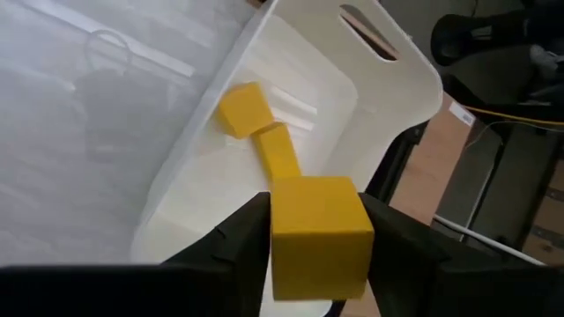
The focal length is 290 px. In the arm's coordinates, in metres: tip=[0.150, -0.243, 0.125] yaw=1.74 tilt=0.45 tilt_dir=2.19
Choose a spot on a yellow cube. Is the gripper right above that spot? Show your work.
Yellow cube: at (273, 141)
Going straight down, the gripper lands at: (309, 207)
Error right in the picture ≈ 0.031 m (measured in the arm's xy plane; from this camera angle, the point appears left of the landing spot)
Error up in the picture ≈ 0.012 m
Picture right, in the arm's axes = (cos(yaw), sin(yaw)) = (cos(1.74), sin(1.74)) = (-0.168, 0.986)
Picture up, in the arm's axes = (-sin(yaw), cos(yaw)) = (-0.986, -0.168)
Move = error right · picture right + error up · picture up = 0.031 · (-0.168, 0.986) + 0.012 · (-0.986, -0.168) = (-0.017, 0.029) m
New position = tip + move = (0.150, -0.243) + (-0.017, 0.029) = (0.133, -0.214) m
Length of the move = √((-0.017)² + 0.029²) = 0.034 m
Lined up (within 0.02 m)? 0.034 ≥ 0.02, so no
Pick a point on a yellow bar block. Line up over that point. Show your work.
Yellow bar block: at (322, 225)
Going straight down, the gripper lands at: (309, 207)
Error right in the picture ≈ -0.009 m (measured in the arm's xy plane; from this camera angle, the point appears right of the landing spot)
Error up in the picture ≈ 0.003 m
Picture right, in the arm's axes = (cos(yaw), sin(yaw)) = (cos(1.74), sin(1.74)) = (-0.168, 0.986)
Picture up, in the arm's axes = (-sin(yaw), cos(yaw)) = (-0.986, -0.168)
Move = error right · picture right + error up · picture up = -0.009 · (-0.168, 0.986) + 0.003 · (-0.986, -0.168) = (-0.001, -0.009) m
New position = tip + move = (0.150, -0.243) + (-0.001, -0.009) = (0.149, -0.252) m
Length of the move = √((-0.001)² + (-0.009)²) = 0.009 m
Lined up before moving (within 0.02 m)? 0.009 < 0.02, so yes
